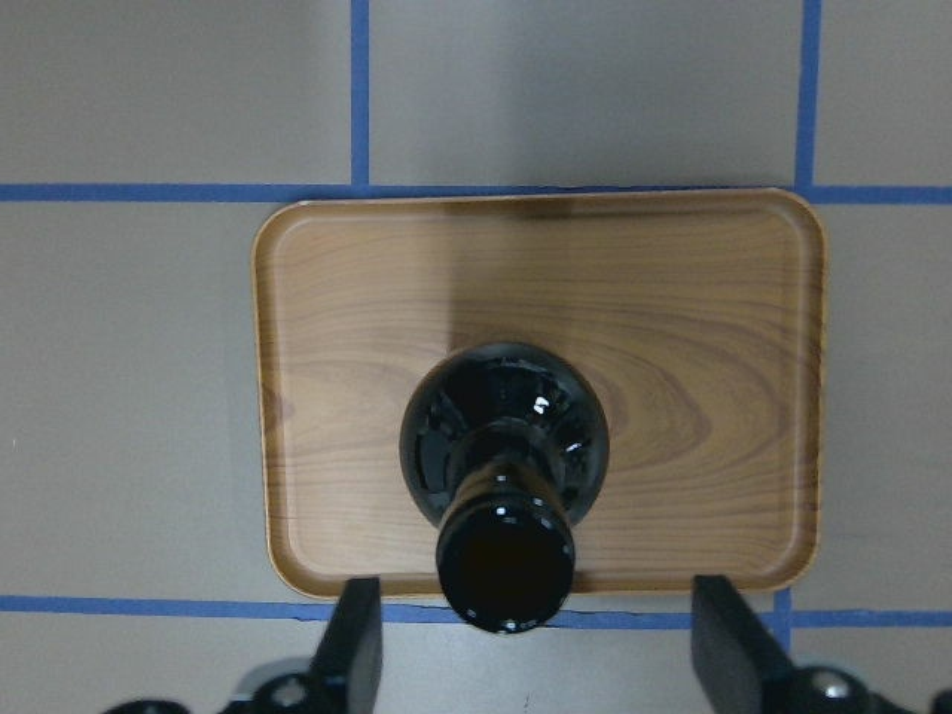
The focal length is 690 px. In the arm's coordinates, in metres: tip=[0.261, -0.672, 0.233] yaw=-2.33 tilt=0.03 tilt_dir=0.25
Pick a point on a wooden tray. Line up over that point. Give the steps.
Wooden tray: pixel (670, 326)
Spot straight below the gripper: (514, 425)
Gap right in the picture: about 0.086 m
Gap up in the picture: about 0.055 m
Picture right, in the arm's axes = (cos(yaw), sin(yaw)) = (cos(-2.33), sin(-2.33)) = (-0.688, -0.725)
Picture up, in the arm's axes = (-sin(yaw), cos(yaw)) = (0.725, -0.688)
Move = gap right * picture right + gap up * picture up = 0.086 * (-0.688, -0.725) + 0.055 * (0.725, -0.688) = (-0.019, -0.100) m
Goal = tip + move = (0.261, -0.672) + (-0.019, -0.100) = (0.242, -0.772) m
Length of the move = sqrt((-0.019)^2 + (-0.100)^2) = 0.102 m
Lined up before moving (within 0.02 m)? 0.102 >= 0.02, so no
